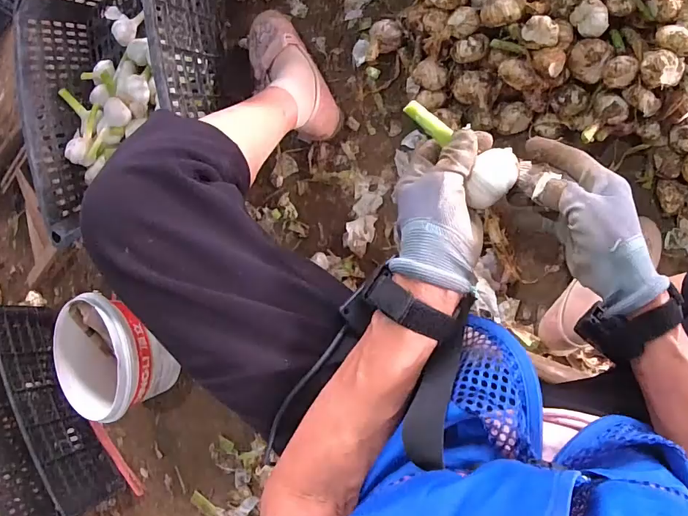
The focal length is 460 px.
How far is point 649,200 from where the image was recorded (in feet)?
1.811

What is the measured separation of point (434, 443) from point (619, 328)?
16.3 centimetres

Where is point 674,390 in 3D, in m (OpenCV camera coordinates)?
(0.228, 0.096, 0.249)

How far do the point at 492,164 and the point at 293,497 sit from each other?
0.965ft

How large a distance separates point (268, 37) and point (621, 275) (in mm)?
606

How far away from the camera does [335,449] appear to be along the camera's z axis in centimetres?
30.0

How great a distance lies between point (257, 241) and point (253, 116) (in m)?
0.211

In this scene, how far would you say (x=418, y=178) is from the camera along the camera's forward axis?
342 millimetres

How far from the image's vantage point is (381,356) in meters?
0.309

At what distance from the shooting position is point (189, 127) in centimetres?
43.0

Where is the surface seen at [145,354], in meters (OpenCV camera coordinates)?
(-0.335, 0.142, 0.682)

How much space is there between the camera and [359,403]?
1.007 feet

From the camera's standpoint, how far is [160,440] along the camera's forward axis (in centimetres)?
81.9

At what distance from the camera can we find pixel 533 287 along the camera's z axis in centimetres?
61.4

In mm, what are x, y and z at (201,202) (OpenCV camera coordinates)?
(-113, -42, 339)

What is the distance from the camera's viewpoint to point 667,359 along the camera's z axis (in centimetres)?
25.6
